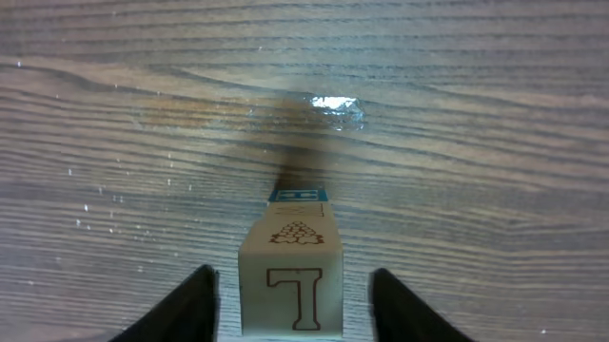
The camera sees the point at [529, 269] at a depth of 0.183 m.
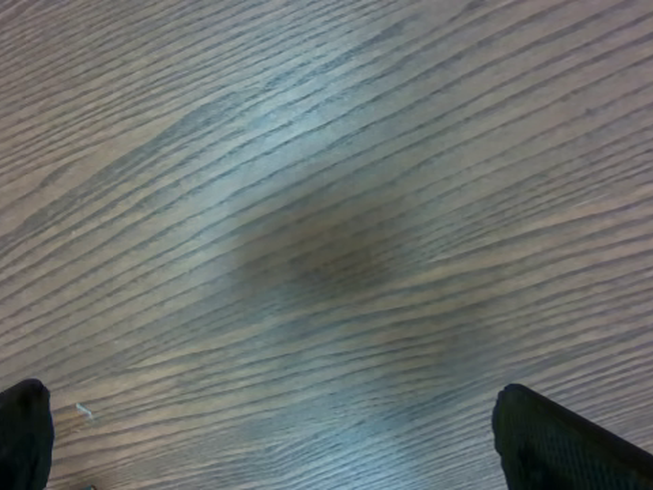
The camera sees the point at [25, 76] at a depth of 0.221 m.
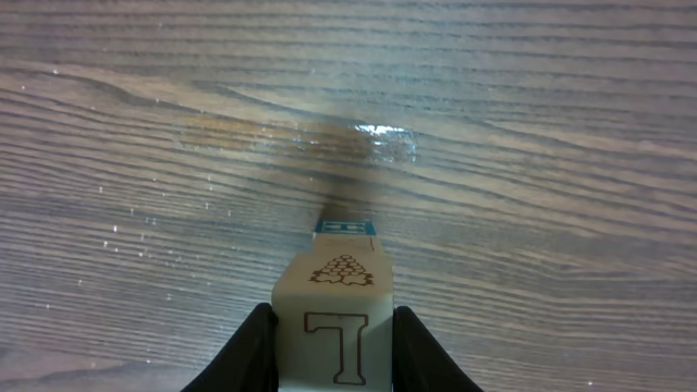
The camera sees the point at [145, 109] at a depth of 0.188 m.
